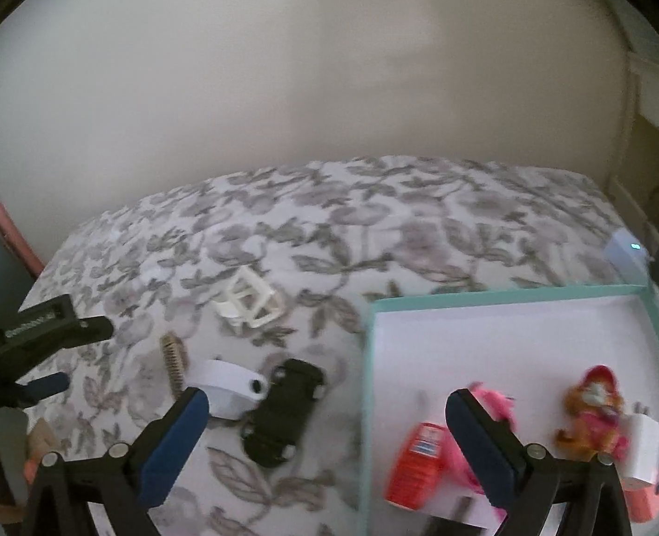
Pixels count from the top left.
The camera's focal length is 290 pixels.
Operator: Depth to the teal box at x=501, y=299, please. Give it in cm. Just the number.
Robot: 18.4
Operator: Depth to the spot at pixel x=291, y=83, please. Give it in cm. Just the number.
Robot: 39.1
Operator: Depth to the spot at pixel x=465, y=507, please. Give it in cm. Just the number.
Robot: 11.0
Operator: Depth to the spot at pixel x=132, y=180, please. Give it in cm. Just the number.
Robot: 55.2
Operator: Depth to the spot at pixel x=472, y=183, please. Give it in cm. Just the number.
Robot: 33.1
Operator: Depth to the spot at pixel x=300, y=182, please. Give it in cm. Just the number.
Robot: 39.8
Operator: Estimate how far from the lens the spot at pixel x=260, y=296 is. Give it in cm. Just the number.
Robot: 22.3
